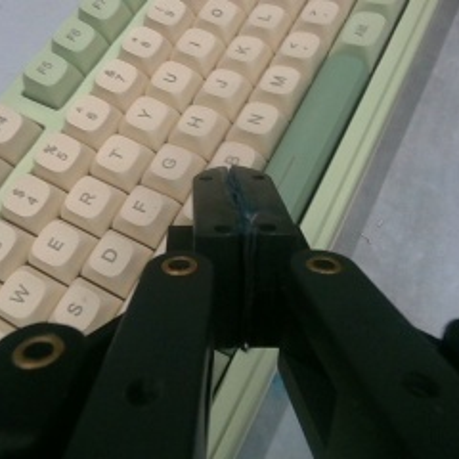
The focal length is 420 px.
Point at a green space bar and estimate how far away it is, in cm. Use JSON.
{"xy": [318, 125], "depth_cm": 14.3}
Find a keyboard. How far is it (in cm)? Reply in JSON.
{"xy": [90, 144], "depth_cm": 15.0}
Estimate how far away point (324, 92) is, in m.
0.148
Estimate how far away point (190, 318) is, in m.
0.065
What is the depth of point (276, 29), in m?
0.163
